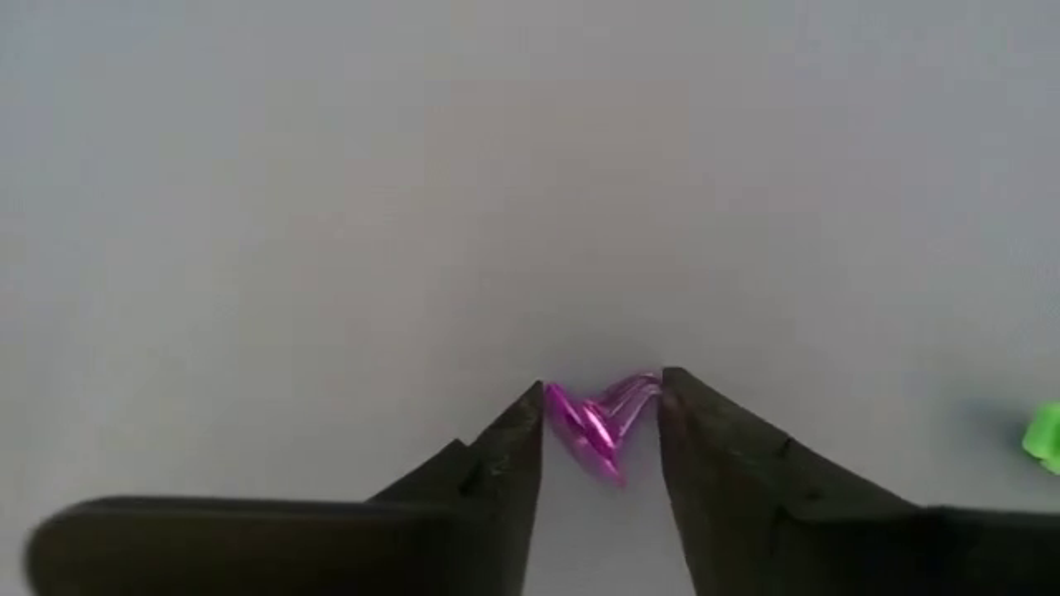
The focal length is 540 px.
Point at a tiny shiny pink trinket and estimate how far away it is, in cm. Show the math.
Position in the image: (592, 424)
Opposite edges: (602, 393), (612, 482)
Size in the image = sqrt((612 - 602)^2 + (482 - 393)^2) = 90 px
Physical size: about 1.7 cm
Distance from the camera = focal length * physical size / size in the image = 540 * 1.7 / 90 = 10.2 cm
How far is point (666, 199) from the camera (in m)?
0.107
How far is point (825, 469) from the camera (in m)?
0.065
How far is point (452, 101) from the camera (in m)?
0.109
